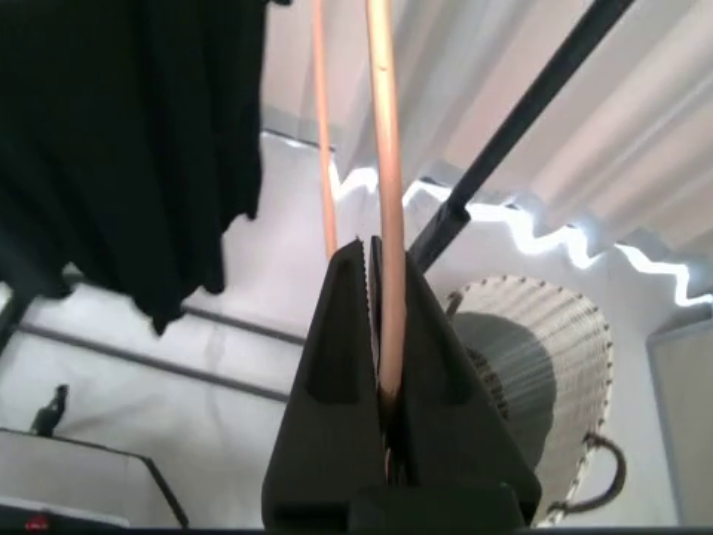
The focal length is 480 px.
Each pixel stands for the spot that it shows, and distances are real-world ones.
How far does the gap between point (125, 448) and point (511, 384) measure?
33.75 inches

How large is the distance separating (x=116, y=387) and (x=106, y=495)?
0.355 m

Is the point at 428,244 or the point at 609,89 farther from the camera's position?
the point at 609,89

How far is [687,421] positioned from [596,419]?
72.1cm

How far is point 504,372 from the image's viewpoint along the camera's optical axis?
43.96 inches

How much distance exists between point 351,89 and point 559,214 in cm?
73.7

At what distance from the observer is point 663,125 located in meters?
1.147

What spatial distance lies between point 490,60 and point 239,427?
977 millimetres

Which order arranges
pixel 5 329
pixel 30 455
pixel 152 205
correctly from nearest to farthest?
pixel 152 205
pixel 30 455
pixel 5 329

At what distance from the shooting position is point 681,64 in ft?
3.303

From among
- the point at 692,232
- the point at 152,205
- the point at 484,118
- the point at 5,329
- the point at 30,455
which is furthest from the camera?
the point at 692,232

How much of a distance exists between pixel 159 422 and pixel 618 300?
1.350 meters

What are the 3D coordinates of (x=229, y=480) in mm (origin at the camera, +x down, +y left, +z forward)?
(458, 272, 1008)

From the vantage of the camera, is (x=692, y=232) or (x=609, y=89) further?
(x=692, y=232)

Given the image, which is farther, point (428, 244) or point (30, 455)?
point (30, 455)

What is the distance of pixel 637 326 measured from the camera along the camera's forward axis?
4.870 feet

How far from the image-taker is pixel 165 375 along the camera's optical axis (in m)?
1.062

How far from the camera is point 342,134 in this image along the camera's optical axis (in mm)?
1364

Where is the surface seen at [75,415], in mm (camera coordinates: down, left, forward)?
(316, 600, 980)

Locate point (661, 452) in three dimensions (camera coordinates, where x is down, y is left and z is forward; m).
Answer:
(0.494, -0.813, 1.309)

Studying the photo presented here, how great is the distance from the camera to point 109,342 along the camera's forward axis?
1.061 m

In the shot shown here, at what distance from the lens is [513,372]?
3.598ft

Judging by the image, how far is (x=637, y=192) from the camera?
1375mm
